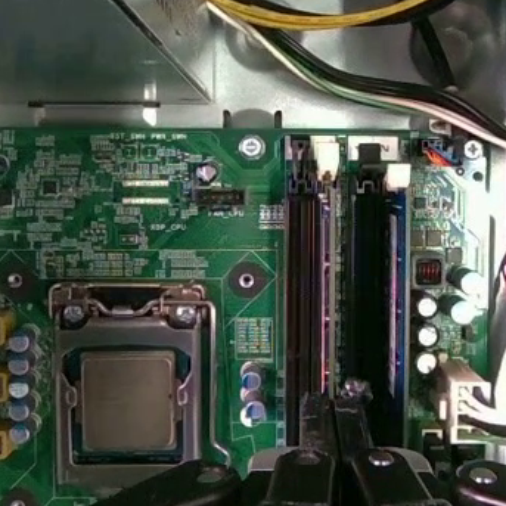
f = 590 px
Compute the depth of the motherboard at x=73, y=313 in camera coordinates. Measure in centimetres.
~18.7 cm

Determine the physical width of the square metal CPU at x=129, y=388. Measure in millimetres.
~30 mm

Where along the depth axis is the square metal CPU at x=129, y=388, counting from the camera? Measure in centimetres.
~18.5 cm

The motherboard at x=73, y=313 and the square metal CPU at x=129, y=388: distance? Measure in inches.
~1.2 in

